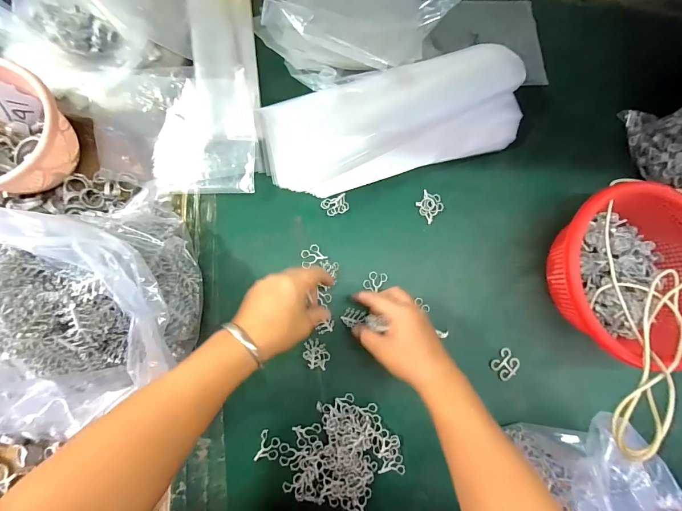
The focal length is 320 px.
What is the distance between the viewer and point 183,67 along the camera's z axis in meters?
0.423

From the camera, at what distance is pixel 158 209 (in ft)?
1.304

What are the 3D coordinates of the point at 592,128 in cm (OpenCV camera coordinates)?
(38.8, -19.7, 49.2)

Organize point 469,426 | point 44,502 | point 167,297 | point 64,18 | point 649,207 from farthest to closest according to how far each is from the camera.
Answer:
point 649,207 → point 64,18 → point 167,297 → point 469,426 → point 44,502

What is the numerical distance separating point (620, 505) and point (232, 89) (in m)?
0.643

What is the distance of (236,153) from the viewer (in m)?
0.409

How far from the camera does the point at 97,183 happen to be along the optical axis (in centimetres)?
41.8

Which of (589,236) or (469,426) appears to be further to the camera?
(589,236)

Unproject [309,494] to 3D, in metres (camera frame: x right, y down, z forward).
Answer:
(-0.038, 0.287, 0.383)

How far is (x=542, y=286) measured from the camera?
455mm

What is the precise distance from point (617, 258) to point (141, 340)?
1.889ft

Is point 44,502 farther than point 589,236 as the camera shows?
No

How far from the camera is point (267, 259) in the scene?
421 millimetres

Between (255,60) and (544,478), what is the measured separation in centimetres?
68.1

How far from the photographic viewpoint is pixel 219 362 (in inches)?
10.85

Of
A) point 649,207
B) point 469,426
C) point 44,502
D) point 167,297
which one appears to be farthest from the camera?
point 649,207

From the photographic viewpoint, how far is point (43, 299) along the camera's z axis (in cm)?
27.9

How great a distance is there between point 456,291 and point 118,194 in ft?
1.551

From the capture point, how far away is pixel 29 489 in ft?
0.657

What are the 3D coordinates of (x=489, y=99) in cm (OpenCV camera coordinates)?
(20.1, -21.1, 43.1)

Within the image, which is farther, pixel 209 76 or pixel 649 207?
pixel 649 207

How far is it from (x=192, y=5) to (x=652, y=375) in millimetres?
717

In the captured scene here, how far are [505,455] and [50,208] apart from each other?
56.9 cm
